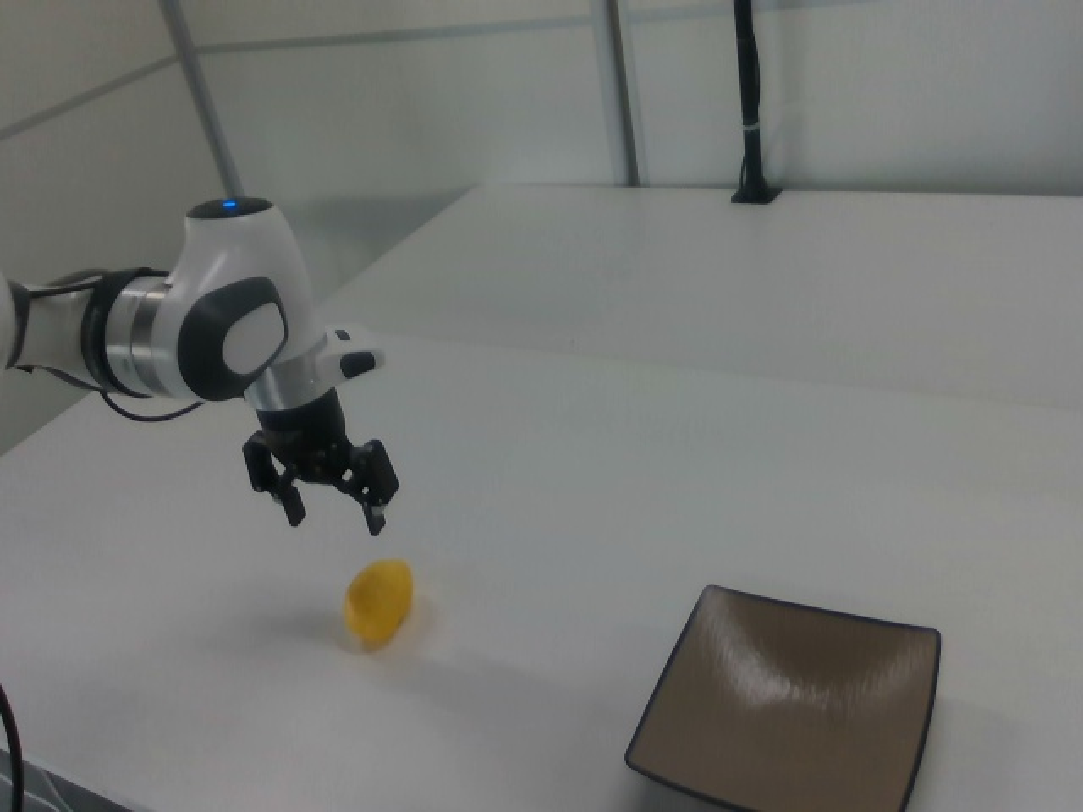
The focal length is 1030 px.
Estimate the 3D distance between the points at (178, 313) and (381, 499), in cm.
28.4
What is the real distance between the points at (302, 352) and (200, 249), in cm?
12.7
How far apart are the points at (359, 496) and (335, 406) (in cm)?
9.3
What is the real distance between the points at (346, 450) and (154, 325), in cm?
24.0
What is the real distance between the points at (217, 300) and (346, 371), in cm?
16.4
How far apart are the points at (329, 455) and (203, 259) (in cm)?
23.8
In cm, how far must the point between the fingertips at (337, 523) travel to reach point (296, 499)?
4.9
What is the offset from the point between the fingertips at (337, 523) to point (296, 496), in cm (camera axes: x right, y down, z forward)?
-4.3, -2.7, 0.6
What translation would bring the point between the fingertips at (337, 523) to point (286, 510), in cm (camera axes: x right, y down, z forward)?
-5.0, -1.4, -0.5
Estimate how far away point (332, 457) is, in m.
0.97
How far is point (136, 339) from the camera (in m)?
0.79
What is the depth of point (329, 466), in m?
0.97
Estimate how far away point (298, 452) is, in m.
0.94
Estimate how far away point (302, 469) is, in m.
0.99
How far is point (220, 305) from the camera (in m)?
0.79
